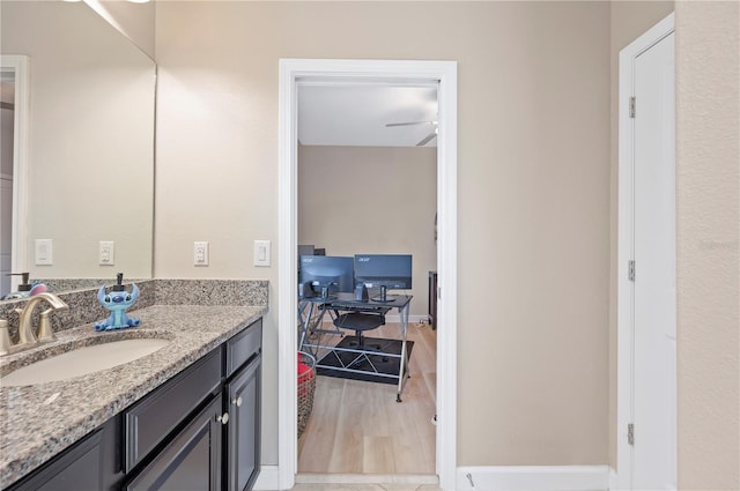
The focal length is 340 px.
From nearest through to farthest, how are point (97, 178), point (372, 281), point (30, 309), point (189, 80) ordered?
point (30, 309), point (97, 178), point (189, 80), point (372, 281)

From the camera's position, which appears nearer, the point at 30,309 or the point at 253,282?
the point at 30,309

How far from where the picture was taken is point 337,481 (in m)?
1.83

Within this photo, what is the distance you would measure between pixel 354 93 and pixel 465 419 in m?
2.96

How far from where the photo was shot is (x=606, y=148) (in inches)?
71.0

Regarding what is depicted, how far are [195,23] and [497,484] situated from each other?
2.81 meters

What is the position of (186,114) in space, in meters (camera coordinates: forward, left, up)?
(1.77, 0.94, 0.67)

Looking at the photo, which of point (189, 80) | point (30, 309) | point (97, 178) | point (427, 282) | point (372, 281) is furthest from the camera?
point (427, 282)

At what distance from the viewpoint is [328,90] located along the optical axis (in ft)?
11.0

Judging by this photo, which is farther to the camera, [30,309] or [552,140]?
[552,140]

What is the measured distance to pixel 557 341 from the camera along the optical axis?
70.9 inches

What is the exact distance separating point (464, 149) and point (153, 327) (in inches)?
64.0

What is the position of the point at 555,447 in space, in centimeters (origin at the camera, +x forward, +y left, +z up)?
(179, -96, -105)

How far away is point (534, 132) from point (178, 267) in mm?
1974

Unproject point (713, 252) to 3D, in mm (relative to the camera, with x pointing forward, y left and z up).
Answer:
(420, -419, -8)

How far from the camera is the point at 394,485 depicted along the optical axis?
5.91ft

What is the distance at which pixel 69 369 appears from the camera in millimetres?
1058

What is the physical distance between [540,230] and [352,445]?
1.69 metres

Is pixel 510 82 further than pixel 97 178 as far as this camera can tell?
Yes

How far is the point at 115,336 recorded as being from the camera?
1.25 meters

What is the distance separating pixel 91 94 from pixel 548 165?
7.00ft

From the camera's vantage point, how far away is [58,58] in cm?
126

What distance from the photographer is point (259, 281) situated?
175 cm
